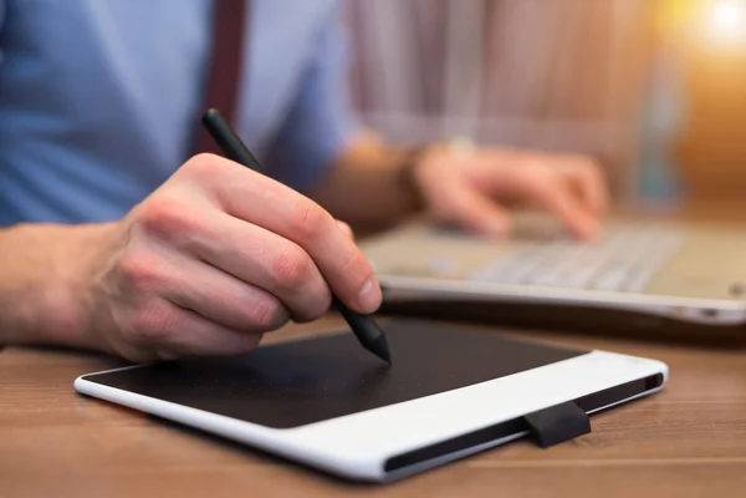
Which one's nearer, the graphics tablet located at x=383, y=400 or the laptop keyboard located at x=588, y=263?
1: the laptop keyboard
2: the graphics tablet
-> 2
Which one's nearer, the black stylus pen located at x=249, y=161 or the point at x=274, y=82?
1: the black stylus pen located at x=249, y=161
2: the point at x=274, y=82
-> 1
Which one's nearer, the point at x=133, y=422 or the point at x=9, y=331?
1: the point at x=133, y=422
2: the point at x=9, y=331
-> 1
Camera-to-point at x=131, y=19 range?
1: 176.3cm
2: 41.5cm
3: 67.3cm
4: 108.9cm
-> 4
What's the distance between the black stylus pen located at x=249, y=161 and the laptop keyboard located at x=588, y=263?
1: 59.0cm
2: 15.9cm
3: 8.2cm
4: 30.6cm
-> 4
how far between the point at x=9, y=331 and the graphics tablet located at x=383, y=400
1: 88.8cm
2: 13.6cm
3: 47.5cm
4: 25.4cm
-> 4
